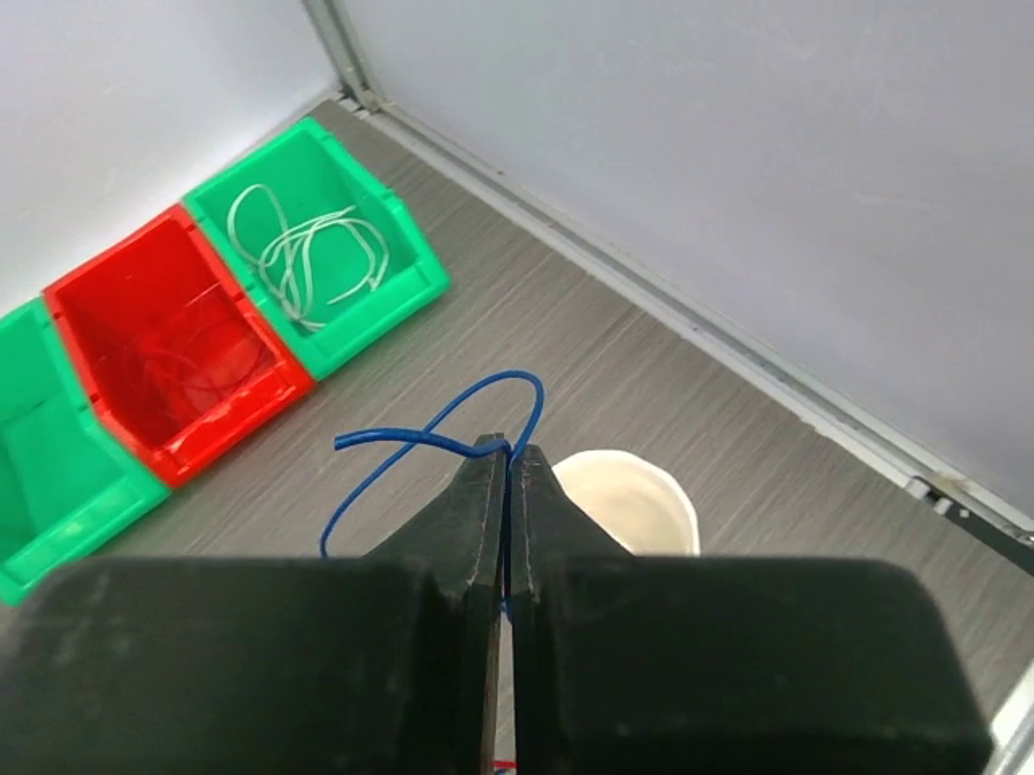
**Does the red bin at (184, 367) have a width larger than 5 centimetres?**
Yes

**distance the plastic green bin at (311, 173) and the red bin at (184, 367)
Answer in centimetres. Just the number.**
18.7

**Give your best guess for how wide the plastic green bin at (311, 173) is. Answer in centimetres. Just the number.**
11.8

**Find the distance between the plastic green bin at (311, 173) and the camera. Answer in centimetres. Just the number.**
51.8

